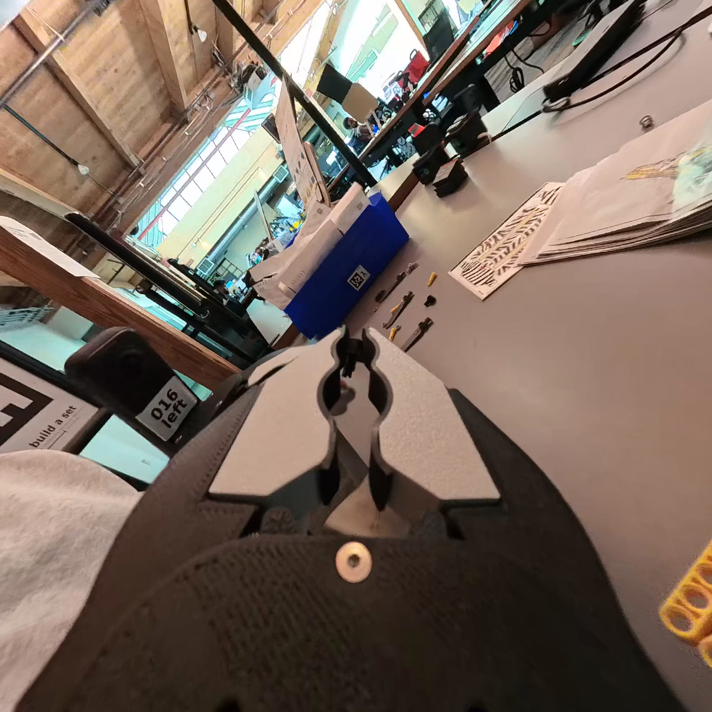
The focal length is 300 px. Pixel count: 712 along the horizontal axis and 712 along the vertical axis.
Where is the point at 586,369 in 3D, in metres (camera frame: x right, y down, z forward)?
(0.145, 0.009, 0.188)

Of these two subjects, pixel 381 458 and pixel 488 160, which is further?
pixel 488 160

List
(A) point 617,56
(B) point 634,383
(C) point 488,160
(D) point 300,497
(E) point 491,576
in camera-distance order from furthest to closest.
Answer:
1. (C) point 488,160
2. (A) point 617,56
3. (B) point 634,383
4. (D) point 300,497
5. (E) point 491,576

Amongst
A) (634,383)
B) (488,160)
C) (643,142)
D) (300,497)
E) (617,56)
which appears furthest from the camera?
(488,160)

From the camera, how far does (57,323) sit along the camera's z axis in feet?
16.036

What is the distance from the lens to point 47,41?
2.540 metres

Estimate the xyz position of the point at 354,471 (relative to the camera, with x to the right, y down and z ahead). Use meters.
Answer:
(-0.002, 0.115, 0.296)

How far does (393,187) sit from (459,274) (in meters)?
0.644

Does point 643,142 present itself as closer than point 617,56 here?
Yes

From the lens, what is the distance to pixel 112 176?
4.816 metres

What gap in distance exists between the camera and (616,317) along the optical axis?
0.633ft

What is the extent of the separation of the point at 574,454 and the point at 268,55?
1.959 meters

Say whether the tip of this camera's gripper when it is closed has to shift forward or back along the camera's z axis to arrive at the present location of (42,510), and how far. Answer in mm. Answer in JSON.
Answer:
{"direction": "forward", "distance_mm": 45}

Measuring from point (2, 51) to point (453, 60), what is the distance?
12.028 ft

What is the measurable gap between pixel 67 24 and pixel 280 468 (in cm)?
480.4

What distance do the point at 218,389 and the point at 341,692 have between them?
23.4cm

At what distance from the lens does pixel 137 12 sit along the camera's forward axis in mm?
3329

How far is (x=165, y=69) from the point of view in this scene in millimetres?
4131

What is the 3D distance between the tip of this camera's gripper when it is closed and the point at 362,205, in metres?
0.458

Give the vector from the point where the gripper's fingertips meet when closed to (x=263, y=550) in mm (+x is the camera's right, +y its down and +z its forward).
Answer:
(-16, 48, -101)

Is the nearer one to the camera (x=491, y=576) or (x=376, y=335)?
(x=491, y=576)

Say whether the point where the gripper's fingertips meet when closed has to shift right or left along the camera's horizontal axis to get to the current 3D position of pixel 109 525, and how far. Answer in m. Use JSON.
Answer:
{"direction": "left", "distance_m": 0.174}

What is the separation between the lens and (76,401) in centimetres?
55.4

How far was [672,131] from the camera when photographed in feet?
0.787

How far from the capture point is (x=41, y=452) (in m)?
0.245

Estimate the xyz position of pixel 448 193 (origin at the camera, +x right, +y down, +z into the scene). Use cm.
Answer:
(17.8, -31.3, 57.6)

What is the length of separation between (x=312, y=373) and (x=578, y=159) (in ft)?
1.339
